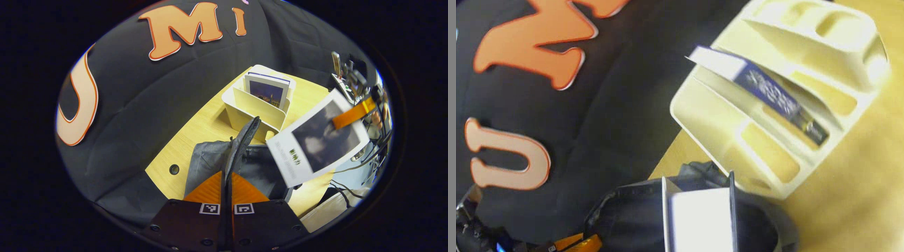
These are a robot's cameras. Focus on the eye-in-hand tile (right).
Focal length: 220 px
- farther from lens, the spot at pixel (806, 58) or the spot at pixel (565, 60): The spot at pixel (565, 60).
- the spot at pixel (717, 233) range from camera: 9.7 cm.
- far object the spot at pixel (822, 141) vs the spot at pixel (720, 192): The spot at pixel (822, 141).
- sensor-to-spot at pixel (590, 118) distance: 55.8 cm.
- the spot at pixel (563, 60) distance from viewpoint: 42.6 cm.
